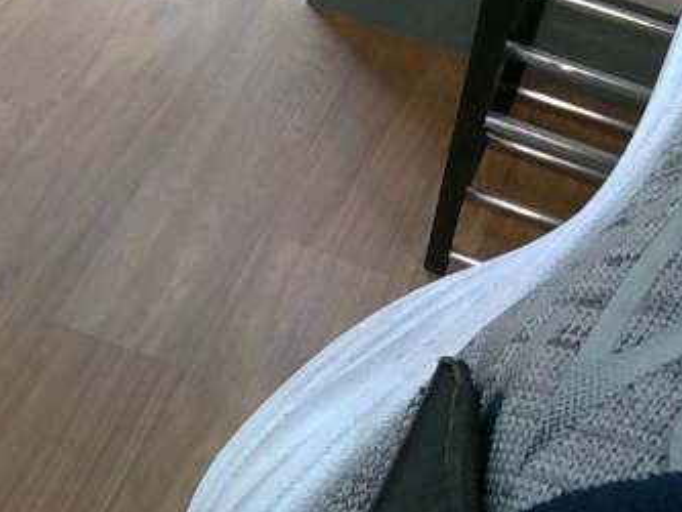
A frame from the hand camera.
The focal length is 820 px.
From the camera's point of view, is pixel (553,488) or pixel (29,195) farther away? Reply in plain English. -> Looking at pixel (29,195) and pixel (553,488), the one further back is pixel (29,195).
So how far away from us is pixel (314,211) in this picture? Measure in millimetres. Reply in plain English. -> The distance between the lens and pixel (314,211) is 742 mm.
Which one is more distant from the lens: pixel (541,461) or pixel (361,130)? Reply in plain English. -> Between pixel (541,461) and pixel (361,130), the greater distance from the camera belongs to pixel (361,130).
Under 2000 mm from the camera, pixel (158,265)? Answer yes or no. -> Yes
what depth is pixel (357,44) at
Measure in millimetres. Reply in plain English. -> Pixel (357,44) is at a depth of 850 mm.
